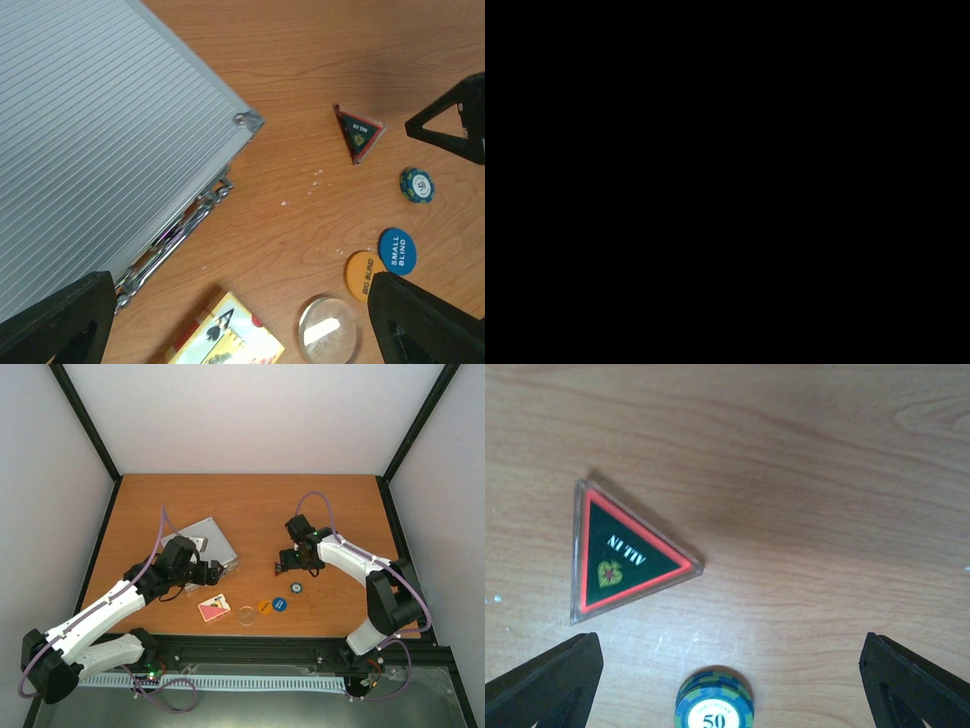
I'm trying to aim at the blue-white chips at pixel (713,706) — tell me the sideways and up/down shift. Tell me briefly.
Roughly 9 millimeters left and 64 millimeters down.

Relative to the gripper, how far over to the left or right is the red-black triangle at pixel (625,555)? Tell me briefly.
Close to 50 millimeters left.

Tell me the along-axis distance from the gripper's tips to the red-black triangle at pixel (625,555). Tell me briefly.
Roughly 52 millimeters ahead of the tips.

How much more must the gripper move forward for its fingers to be level with the blue-white chips at pixel (713,706)? Answer in a sentence.
I'd say 26 millimeters.

how far up or down should you move the gripper, in its own frame, to line up on the red-black triangle at pixel (625,555)? Tell me briefly.
About 7 millimeters up.

